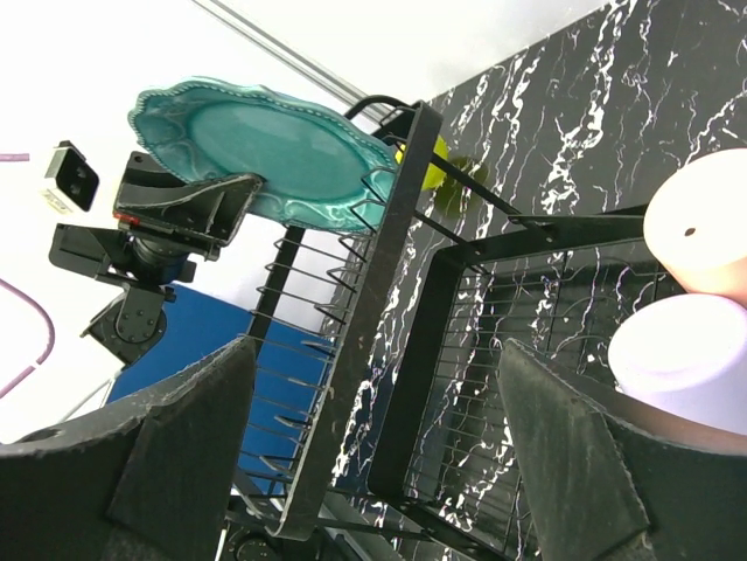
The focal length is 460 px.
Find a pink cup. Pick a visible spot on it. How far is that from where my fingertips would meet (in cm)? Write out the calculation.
Where the fingertips would meet: pixel (372, 345), depth: about 14.9 cm
Pink cup: pixel (700, 222), depth: about 20.6 cm
Ahead = object depth - fingertip depth = 20.6 - 14.9 = 5.7 cm
Right of the fingertips: about 14.9 cm
Down from the fingertips: about -4.8 cm
Distance = sqrt(ahead^2 + right^2 + down^2) = sqrt(5.7^2 + 14.9^2 + (-4.8)^2) = 16.7 cm
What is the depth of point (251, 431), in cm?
75.0
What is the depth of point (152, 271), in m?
0.46
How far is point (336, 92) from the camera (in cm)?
92.4
